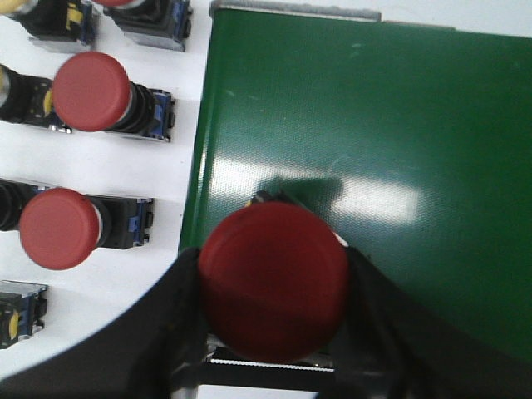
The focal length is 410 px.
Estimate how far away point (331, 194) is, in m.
0.182
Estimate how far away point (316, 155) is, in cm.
18.3
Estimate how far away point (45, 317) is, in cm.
26.7
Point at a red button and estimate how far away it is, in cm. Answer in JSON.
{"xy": [60, 224], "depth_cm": 18.9}
